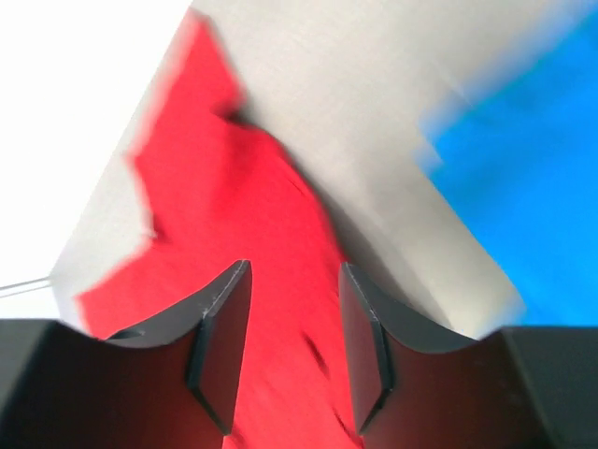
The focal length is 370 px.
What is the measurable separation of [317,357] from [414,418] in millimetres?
206

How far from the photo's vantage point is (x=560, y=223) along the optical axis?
0.444 feet

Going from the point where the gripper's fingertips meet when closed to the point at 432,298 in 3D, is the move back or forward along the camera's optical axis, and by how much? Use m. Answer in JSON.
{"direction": "forward", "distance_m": 0.047}

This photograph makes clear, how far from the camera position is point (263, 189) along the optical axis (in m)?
0.272

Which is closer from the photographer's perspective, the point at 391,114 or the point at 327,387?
the point at 391,114

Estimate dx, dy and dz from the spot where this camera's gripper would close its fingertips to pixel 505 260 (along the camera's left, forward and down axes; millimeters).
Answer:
(-89, 4, -3)

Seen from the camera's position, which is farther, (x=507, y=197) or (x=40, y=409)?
(x=507, y=197)

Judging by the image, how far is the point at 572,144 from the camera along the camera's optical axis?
13.2cm

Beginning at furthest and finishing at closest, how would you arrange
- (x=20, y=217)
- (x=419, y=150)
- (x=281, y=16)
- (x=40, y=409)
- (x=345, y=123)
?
(x=20, y=217), (x=281, y=16), (x=345, y=123), (x=419, y=150), (x=40, y=409)

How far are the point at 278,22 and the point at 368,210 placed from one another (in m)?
0.141

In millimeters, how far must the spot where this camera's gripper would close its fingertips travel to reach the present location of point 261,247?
139

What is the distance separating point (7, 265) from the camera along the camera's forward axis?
0.721 metres

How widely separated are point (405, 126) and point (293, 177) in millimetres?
82

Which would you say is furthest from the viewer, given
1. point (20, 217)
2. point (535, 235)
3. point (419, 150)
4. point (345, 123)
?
point (20, 217)

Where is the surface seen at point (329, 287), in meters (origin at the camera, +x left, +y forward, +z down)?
(-0.019, 0.241, 0.042)

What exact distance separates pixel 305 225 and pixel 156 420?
0.191 meters

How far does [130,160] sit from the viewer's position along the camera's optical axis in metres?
0.403

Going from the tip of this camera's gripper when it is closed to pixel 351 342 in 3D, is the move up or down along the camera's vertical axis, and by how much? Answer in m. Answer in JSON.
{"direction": "down", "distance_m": 0.019}

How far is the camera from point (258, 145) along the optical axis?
0.872 ft

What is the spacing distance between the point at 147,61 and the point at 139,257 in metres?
0.223

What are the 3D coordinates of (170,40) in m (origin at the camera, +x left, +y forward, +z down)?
(0.121, 0.339, -0.171)

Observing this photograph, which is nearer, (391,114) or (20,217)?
(391,114)

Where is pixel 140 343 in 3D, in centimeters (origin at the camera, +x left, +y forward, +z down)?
(2.7, 6.1, 2.0)

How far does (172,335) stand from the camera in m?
0.070

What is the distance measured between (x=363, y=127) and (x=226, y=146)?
12.7 centimetres

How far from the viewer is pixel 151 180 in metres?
0.387

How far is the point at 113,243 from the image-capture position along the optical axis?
1.676 ft
